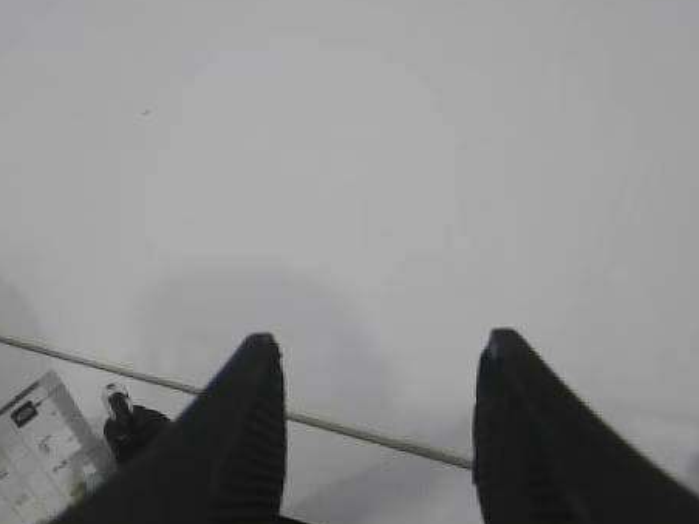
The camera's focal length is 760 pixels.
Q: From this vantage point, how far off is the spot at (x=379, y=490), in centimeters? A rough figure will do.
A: ~32cm
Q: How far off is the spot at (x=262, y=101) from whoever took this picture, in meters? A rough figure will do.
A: ~0.48m
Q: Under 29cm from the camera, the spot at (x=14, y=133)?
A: No
